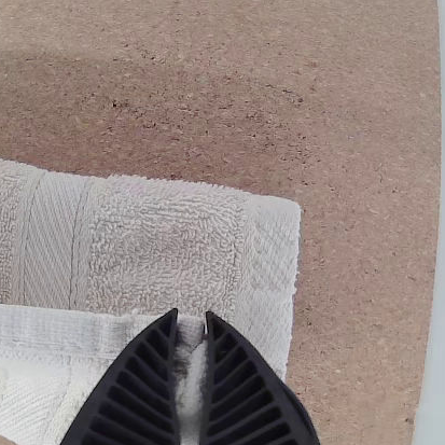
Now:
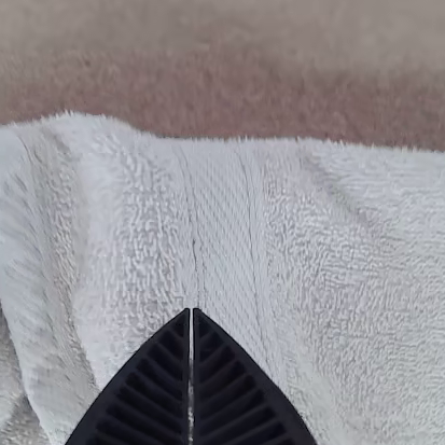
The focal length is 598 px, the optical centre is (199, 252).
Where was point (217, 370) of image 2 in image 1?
moved
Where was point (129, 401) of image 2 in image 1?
on the gripper
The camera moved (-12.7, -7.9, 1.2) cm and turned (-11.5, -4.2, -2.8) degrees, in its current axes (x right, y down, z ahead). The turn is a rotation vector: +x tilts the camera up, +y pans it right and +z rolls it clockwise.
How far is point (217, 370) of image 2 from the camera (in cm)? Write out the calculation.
In image 1: it moved, so can't triangulate
Estimated depth: about 12.9 cm
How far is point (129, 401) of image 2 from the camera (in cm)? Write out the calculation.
In image 1: it moves with the camera, so can't triangulate
Estimated depth: about 11.9 cm
